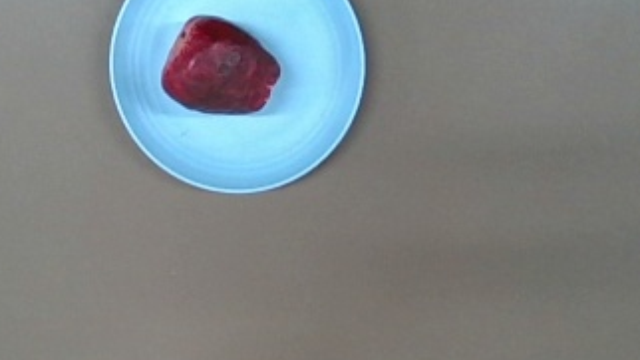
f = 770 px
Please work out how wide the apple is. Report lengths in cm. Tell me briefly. About 8.0 cm, judging by the image.
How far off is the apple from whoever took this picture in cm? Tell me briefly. The depth is 55.6 cm.
